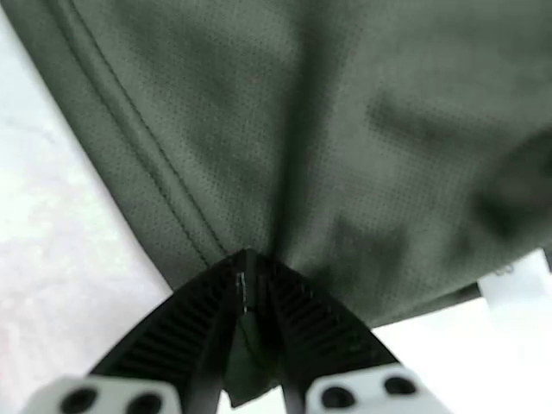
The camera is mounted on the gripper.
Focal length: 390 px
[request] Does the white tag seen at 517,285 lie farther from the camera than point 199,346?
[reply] Yes.
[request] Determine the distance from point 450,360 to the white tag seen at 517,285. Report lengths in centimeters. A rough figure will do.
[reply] Approx. 3 cm.
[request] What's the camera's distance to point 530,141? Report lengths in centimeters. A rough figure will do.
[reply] Approx. 12 cm.
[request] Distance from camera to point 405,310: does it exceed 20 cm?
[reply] No.
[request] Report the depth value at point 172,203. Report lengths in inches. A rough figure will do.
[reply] Approx. 5 in.
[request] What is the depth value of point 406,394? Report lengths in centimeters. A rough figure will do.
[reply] Approx. 8 cm.
